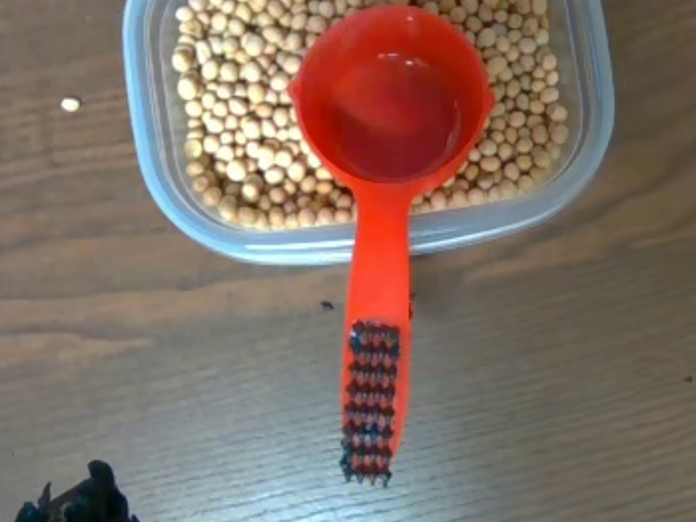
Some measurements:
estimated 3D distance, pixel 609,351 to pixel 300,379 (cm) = 13.8
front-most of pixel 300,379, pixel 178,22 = pixel 178,22
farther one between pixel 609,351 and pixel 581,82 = pixel 609,351
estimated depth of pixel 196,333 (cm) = 29.3
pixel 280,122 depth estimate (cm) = 24.3
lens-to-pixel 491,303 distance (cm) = 28.2
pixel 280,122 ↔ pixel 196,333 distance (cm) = 10.5
